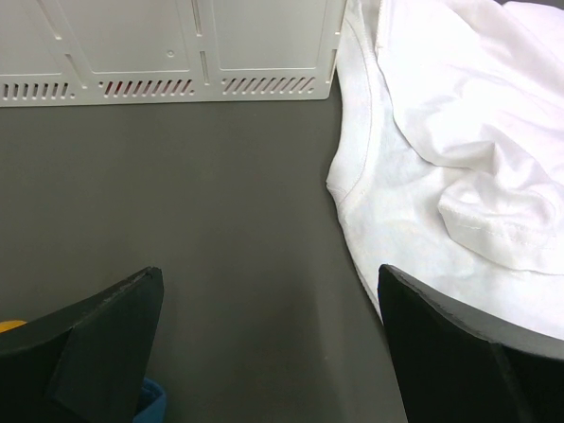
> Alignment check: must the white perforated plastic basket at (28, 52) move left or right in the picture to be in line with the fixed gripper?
right
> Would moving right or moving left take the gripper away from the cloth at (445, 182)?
left
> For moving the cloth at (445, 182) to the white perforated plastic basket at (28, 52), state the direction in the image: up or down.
up
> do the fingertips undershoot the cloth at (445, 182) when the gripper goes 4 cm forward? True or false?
true
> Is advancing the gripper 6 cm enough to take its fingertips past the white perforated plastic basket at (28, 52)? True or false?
false
